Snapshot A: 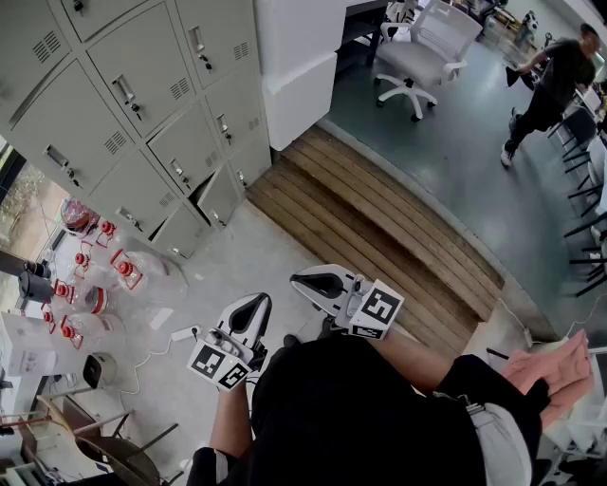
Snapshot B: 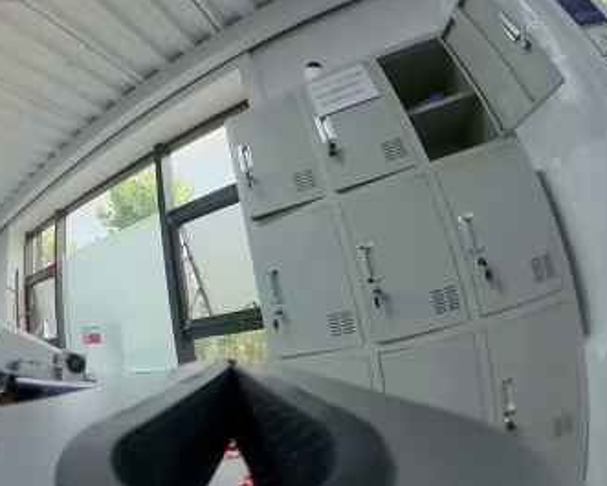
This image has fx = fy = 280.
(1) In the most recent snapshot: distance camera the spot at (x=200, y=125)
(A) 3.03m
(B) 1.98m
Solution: (B)
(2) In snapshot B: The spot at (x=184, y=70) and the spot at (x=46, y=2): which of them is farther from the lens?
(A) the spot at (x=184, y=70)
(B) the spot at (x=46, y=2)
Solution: (A)
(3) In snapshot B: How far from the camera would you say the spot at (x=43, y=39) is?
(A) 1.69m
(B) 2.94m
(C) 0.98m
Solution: (C)
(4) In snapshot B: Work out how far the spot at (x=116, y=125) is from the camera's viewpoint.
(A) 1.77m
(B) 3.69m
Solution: (A)
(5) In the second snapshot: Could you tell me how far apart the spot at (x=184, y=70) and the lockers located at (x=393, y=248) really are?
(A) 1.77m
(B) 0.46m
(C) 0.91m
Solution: (A)
